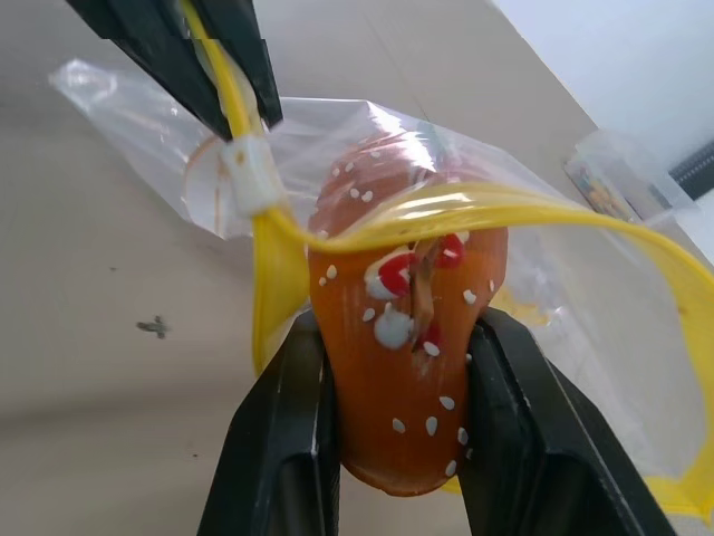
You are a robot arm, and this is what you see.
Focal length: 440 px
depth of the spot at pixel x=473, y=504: 6.7 cm
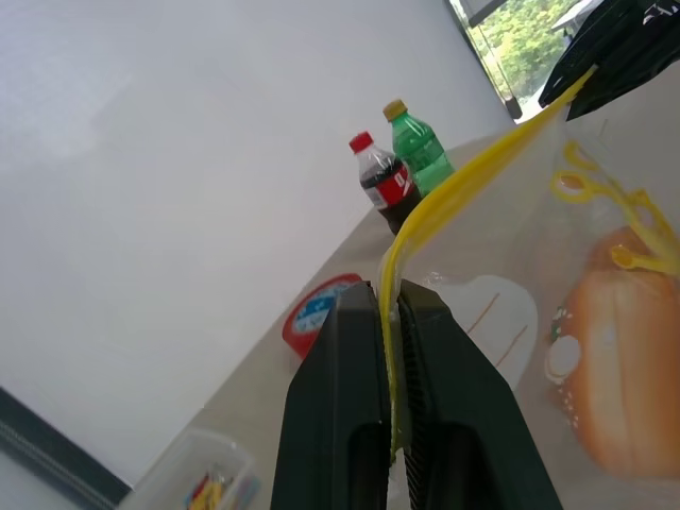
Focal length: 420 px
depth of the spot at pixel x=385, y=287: 8.7 cm
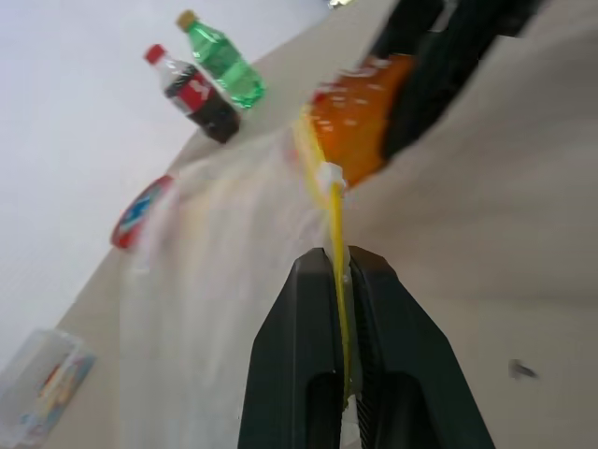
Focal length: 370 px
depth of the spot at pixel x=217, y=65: 52.4 cm
